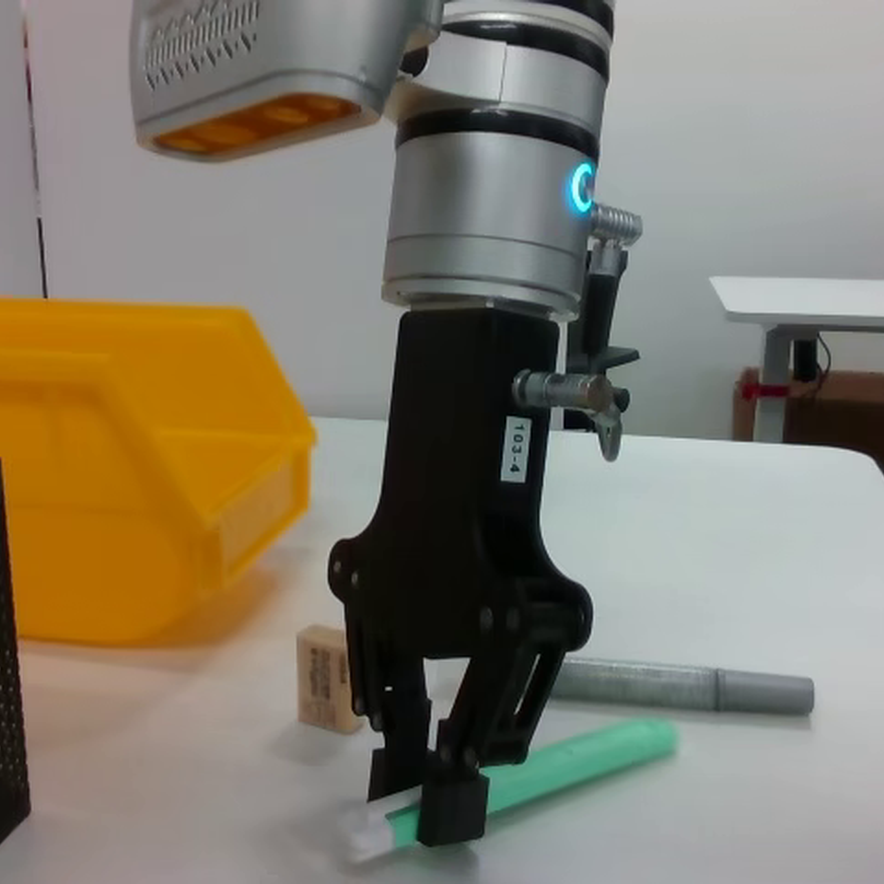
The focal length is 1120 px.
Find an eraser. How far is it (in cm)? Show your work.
Location: (326, 676)
Edge pixels: (330, 627), (330, 730)
Size in the image = 730 − 627 = 103 px
True size ≈ 3.6 cm
Distance from the camera = focal length × true size ÷ size in the image = 1120 × 3.6 ÷ 103 = 39.1 cm
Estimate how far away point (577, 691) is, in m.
0.409
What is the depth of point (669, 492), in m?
0.652
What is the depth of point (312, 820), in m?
0.335
